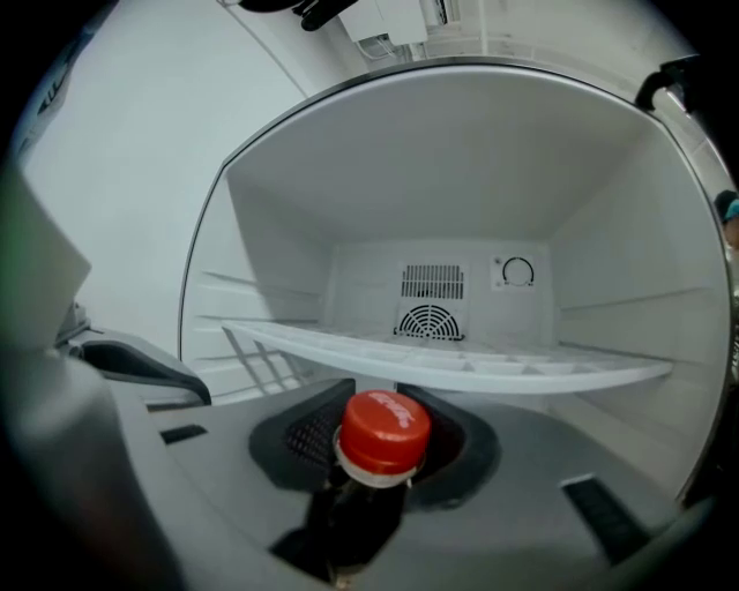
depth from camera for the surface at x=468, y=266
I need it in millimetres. 226 millimetres from the camera.
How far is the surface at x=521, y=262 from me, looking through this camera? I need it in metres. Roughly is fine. Close to 0.20 metres.
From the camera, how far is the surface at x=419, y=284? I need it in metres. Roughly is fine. The camera is 0.25 metres from the surface at x=419, y=284.
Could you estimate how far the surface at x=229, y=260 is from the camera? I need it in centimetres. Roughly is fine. 14 centimetres or so.
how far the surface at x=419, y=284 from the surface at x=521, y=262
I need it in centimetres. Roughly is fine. Roughly 15 centimetres in a straight line.
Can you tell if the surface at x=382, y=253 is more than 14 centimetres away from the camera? Yes
